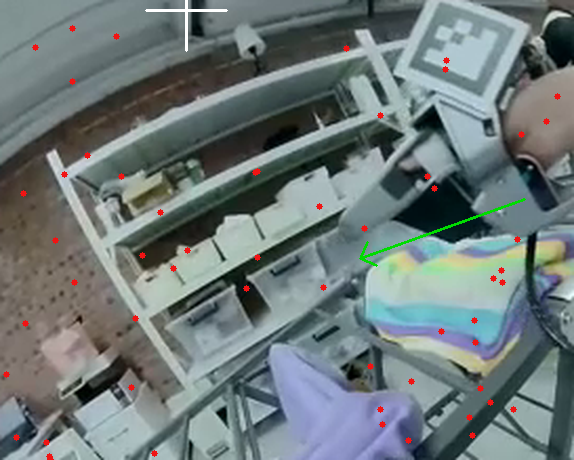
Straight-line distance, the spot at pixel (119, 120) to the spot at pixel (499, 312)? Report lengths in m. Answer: Looks like 2.64 m.
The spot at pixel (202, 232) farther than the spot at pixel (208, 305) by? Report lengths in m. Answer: Close to 0.69 m.
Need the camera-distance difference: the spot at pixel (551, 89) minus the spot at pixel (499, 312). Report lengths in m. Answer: About -0.11 m.
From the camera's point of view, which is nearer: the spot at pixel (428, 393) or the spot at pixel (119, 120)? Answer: The spot at pixel (428, 393), by the look of it.
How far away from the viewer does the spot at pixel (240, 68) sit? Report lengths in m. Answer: It's roughly 2.52 m from the lens.
